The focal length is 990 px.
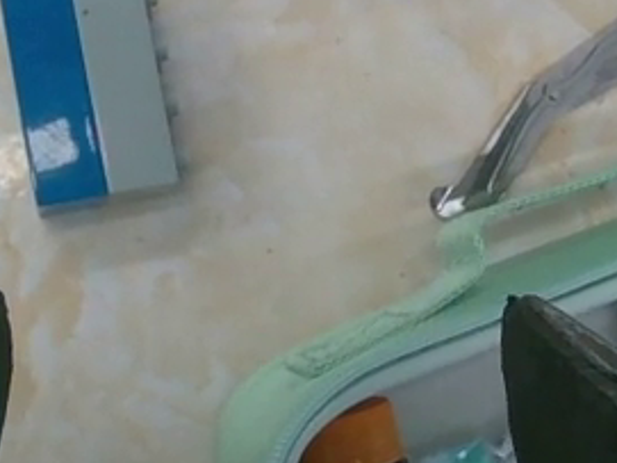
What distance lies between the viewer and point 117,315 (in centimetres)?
29.0

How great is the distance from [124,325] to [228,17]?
0.327 ft

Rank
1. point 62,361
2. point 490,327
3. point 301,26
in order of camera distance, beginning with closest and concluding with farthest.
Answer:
point 490,327 < point 62,361 < point 301,26

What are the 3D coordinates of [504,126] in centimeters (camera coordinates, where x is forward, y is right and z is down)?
(32.3, 6.4, -3.5)

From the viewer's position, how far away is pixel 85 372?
28.6 centimetres

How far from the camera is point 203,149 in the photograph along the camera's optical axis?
30.0cm

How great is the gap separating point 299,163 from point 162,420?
3.46 inches

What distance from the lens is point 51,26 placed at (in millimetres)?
260

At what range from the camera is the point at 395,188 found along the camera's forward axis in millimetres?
313

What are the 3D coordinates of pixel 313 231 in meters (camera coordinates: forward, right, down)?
(0.306, 0.001, 0.000)

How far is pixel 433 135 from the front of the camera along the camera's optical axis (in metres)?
0.318

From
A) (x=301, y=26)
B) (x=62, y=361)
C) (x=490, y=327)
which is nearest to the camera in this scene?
(x=490, y=327)

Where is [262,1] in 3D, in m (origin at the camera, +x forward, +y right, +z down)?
(0.307, -0.015, -0.073)

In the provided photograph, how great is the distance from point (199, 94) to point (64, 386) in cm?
9.5

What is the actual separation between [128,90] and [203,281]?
0.212ft

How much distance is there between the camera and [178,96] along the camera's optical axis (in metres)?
0.299

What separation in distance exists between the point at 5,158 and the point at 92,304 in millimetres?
50

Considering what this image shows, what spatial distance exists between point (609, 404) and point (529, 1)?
0.248 meters

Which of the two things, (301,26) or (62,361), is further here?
(301,26)

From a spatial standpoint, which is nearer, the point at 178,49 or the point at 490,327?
the point at 490,327

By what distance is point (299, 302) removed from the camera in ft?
0.995

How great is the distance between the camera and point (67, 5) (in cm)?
26.1
